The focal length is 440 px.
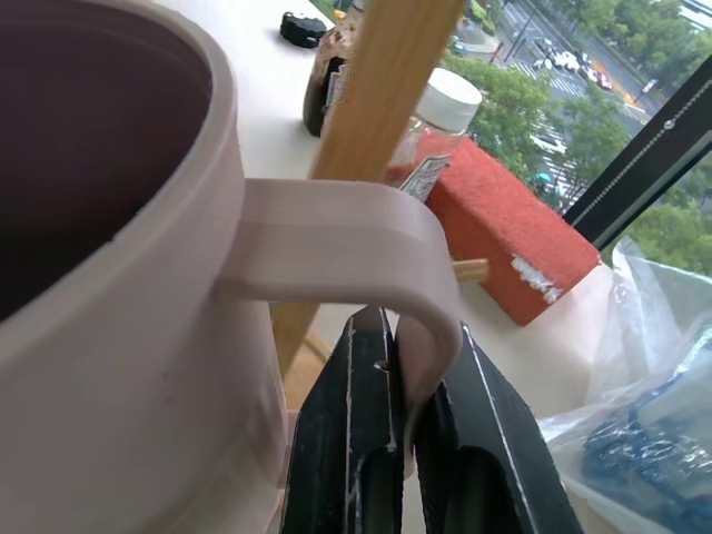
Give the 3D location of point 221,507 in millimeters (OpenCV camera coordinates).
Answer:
(-25, 47, 85)

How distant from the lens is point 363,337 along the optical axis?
0.08m

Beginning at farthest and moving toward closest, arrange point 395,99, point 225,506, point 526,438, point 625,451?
point 625,451 → point 395,99 → point 225,506 → point 526,438

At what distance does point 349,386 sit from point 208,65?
4.9cm

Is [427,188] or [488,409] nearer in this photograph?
[488,409]

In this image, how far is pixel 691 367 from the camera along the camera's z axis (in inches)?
11.84

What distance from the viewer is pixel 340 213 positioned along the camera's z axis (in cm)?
6.4

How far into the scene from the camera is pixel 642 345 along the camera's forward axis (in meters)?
0.33

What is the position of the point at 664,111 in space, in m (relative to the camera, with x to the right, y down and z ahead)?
(0.434, -0.214, 0.599)

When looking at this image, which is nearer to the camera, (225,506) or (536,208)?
(225,506)

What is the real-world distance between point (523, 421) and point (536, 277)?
0.33 m

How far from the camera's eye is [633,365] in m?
0.32

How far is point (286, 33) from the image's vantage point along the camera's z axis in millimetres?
583

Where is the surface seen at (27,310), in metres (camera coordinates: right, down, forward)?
(-0.029, 0.004, 0.039)

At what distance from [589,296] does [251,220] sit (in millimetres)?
459

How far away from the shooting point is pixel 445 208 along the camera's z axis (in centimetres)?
40.2

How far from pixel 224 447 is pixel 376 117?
3.63 inches

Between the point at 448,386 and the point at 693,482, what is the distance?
0.33 m

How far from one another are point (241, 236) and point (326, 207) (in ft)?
0.04

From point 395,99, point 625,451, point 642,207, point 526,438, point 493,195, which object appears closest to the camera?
point 526,438

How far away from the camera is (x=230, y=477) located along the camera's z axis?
84mm

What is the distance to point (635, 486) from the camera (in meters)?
0.29

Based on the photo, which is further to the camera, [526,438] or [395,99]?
[395,99]
